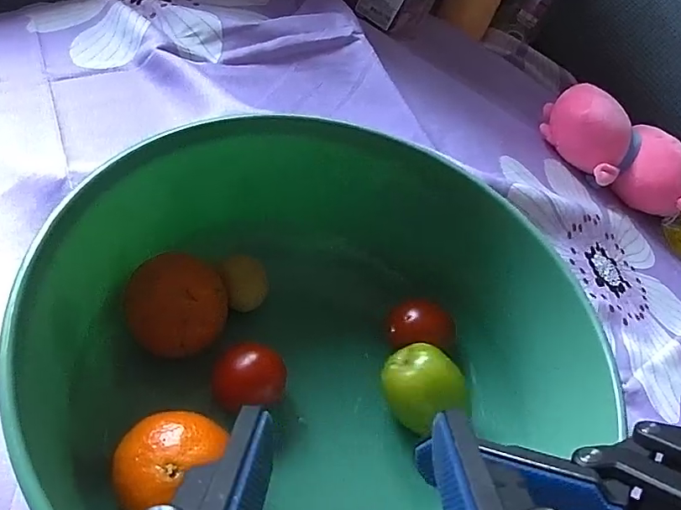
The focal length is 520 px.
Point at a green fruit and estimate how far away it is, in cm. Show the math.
Position in the image: (421, 382)
Edges: (391, 406), (455, 365)
Span in the image = √((455 - 391)² + (406 - 365)²) = 76 px
Physical span ≈ 3.1 cm
Depth = focal length · physical span / span in the image = 520 · 3.1 / 76 = 21.2 cm
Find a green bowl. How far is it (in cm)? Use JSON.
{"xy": [355, 220], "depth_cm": 23.2}
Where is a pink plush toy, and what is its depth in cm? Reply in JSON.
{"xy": [644, 163], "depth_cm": 43.6}
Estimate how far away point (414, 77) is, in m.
0.432
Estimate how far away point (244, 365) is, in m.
0.188
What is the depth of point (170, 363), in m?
0.197
